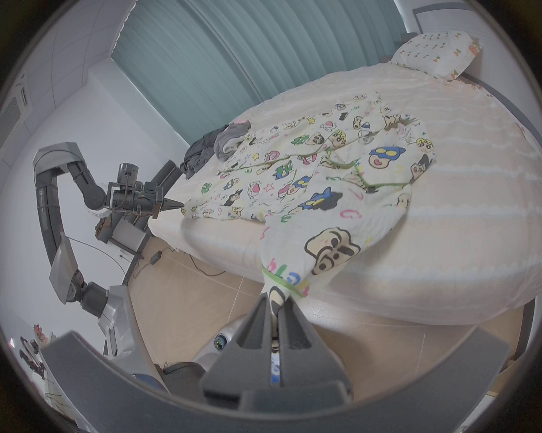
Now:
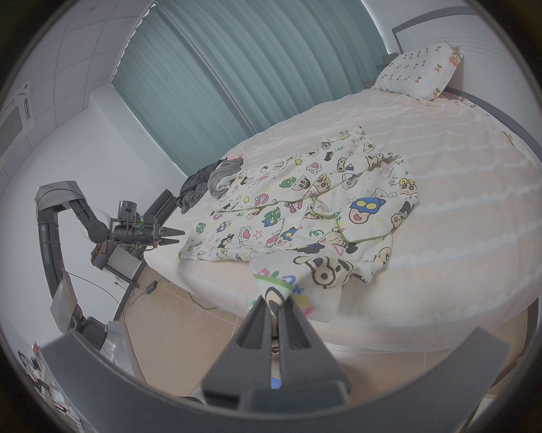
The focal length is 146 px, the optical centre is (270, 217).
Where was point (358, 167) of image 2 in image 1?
[374, 125]
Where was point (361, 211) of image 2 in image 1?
[381, 157]
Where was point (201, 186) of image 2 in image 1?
[207, 151]
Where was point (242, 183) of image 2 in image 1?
[251, 143]
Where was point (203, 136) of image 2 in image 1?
[207, 104]
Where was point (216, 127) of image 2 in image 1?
[221, 95]
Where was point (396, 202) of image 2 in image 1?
[415, 153]
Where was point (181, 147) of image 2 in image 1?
[185, 116]
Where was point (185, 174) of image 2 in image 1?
[189, 144]
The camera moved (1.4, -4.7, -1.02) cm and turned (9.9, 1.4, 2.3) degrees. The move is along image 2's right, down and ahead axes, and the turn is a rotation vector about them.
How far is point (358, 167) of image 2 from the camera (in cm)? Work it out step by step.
Same point in image 1: (374, 125)
Lens distortion: too large to triangulate
Estimated depth ≈ 27.5 cm
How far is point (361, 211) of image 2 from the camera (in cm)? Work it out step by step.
Same point in image 1: (381, 157)
Lens distortion: too large to triangulate
Estimated depth ≈ 19.0 cm
